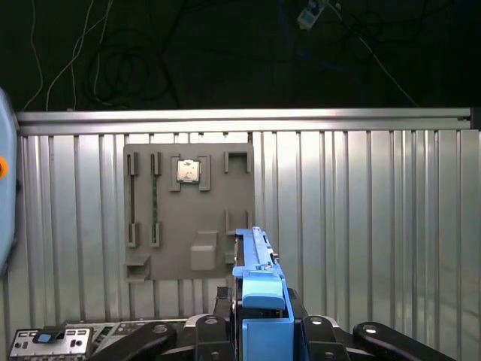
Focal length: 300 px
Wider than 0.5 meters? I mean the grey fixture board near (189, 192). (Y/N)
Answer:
N
